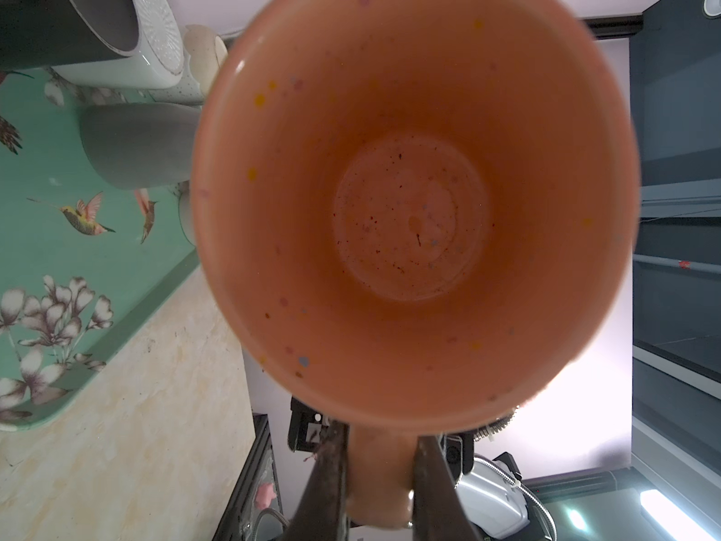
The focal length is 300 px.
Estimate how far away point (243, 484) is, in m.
0.55
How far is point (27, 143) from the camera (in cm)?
23.7
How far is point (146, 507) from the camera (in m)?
0.32
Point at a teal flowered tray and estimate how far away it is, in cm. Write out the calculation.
Position in the image: (63, 255)
Edge pixels: (64, 81), (64, 408)
Size in pixels = 408 - 81 = 327 px
Actual size ≈ 26.3 cm
Depth = focal length × actual size / size in pixels = 300 × 26.3 / 327 = 24.1 cm
